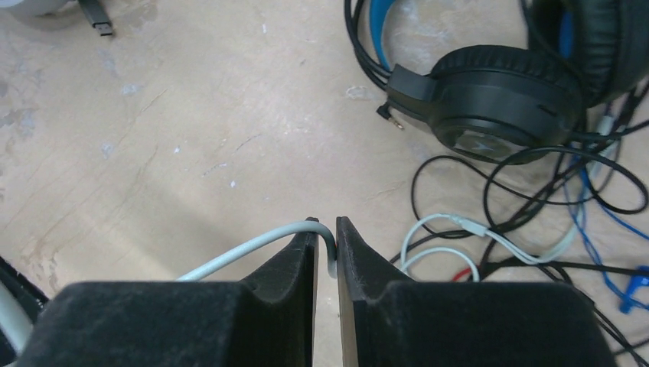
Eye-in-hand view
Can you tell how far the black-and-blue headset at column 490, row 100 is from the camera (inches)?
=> Roughly 8.0 in from the viewpoint.
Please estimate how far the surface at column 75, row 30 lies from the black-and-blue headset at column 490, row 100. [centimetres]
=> roughly 42.9 cm
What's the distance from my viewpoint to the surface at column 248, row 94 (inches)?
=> 13.0 in from the camera.
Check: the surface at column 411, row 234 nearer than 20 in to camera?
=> yes
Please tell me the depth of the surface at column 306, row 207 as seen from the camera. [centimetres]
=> Maybe 32.0 cm.
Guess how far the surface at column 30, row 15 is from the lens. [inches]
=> About 14.6 in.
